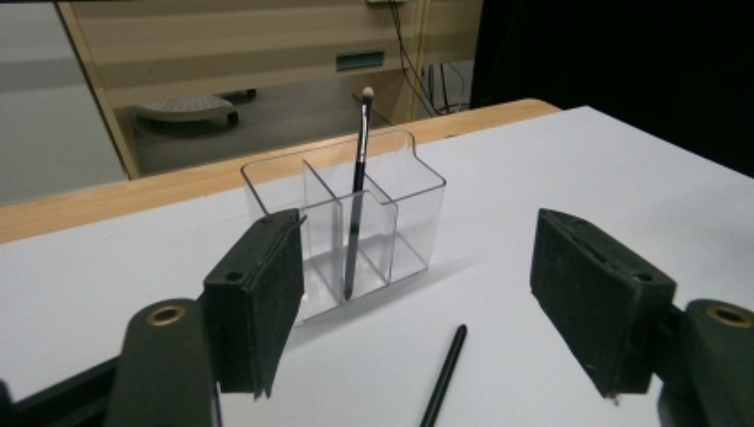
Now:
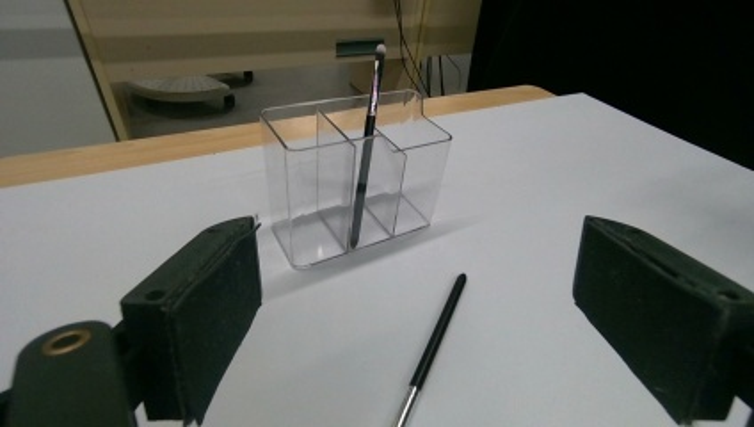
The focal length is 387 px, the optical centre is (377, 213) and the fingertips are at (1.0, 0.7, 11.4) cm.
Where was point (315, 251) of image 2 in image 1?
[308, 305]
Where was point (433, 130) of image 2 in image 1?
[426, 175]
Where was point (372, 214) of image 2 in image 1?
[367, 258]
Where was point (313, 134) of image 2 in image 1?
[300, 189]
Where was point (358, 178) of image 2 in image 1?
[349, 222]
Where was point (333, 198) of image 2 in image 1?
[324, 243]
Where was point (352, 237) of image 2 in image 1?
[346, 287]
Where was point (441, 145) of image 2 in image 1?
[435, 191]
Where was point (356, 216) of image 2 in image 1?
[349, 264]
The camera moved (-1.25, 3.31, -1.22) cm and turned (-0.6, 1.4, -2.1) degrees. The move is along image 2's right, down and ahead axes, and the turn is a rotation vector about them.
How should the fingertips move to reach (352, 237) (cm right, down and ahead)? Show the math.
In image 1: (346, 287)
Lens distortion: small
Without the rotation = (346, 287) rotated by (0.6, -1.4, 2.1) degrees = (334, 282)
Disparity in y = 282 - 237 = 45 px
Pixels from centre = 282 - 213 = 69 px
Depth = (focal length * move down - pixels from centre * move ahead) / disparity = (387 * 3.31 - 69 * (-1.22)) / 45 = (1280.97 - (-84.18)) / 45 = 1365.15 / 45 = 30.3 cm
Right of the camera = (x - centre x) * depth / focal length = (352 - 377) * 30.3 / 387 = -2.0 cm
Down from the camera = (y - centre y) * depth / focal length = (237 - 213) * 30.3 / 387 = 1.9 cm
From the fingertips = (right, down, depth) - fingertips = (-2.0, 1.9, 30.3) - (1.0, 0.7, 11.4) = (-3.0, 1.2, 18.9) cm
Between the fingers? no
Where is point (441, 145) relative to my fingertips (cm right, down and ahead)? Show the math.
In image 1: (435, 191)
Lens distortion: small
Without the rotation = (435, 191) rotated by (0.6, -1.4, 2.1) degrees = (426, 189)
Disparity in y = 189 - 145 = 44 px
Pixels from centre = 189 - 213 = -24 px
Depth = (focal length * move down - pixels from centre * move ahead) / disparity = (387 * 3.31 - (-24) * (-1.22)) / 44 = (1280.97 - 29.28) / 44 = 1251.69 / 44 = 28.4 cm
Right of the camera = (x - centre x) * depth / focal length = (441 - 377) * 28.4 / 387 = 4.7 cm
Down from the camera = (y - centre y) * depth / focal length = (145 - 213) * 28.4 / 387 = -5.0 cm
From the fingertips = (right, down, depth) - fingertips = (4.7, -5.0, 28.4) - (1.0, 0.7, 11.4) = (3.7, -5.7, 17.0) cm
Between the fingers? no
